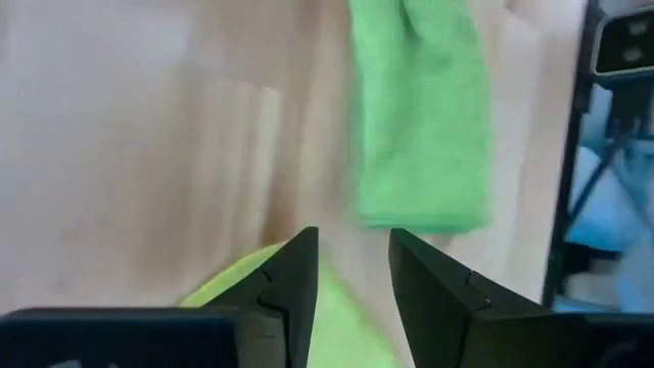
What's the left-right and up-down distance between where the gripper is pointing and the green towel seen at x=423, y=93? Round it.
The move is 4 centimetres right and 4 centimetres up.

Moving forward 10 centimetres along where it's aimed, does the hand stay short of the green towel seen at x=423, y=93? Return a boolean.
false

